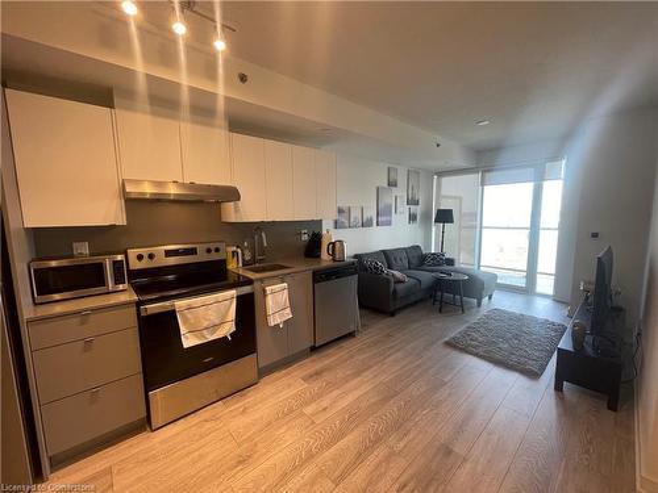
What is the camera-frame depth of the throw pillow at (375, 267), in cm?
417.2
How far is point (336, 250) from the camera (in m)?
3.253
